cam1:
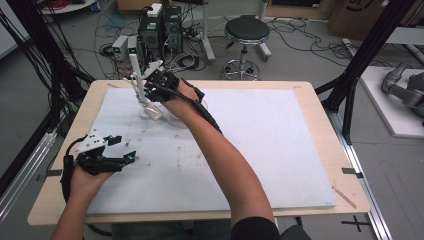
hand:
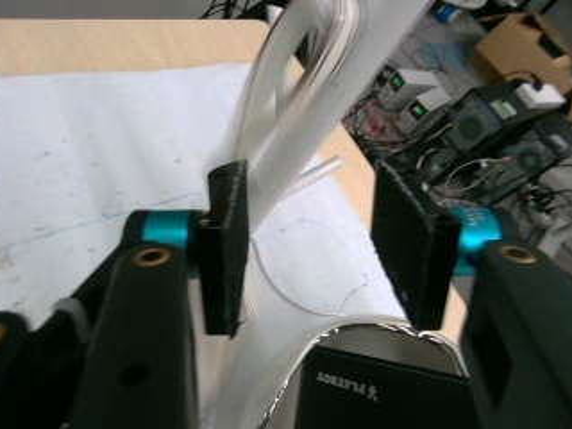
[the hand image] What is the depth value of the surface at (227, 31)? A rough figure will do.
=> ~438 mm
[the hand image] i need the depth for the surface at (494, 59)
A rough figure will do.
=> ~2128 mm
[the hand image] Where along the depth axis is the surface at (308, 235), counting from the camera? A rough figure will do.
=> ~321 mm
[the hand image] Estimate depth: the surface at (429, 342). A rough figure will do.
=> ~183 mm
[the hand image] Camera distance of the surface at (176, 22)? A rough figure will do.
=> ~414 mm
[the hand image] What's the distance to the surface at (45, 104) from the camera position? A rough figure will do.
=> ~285 mm
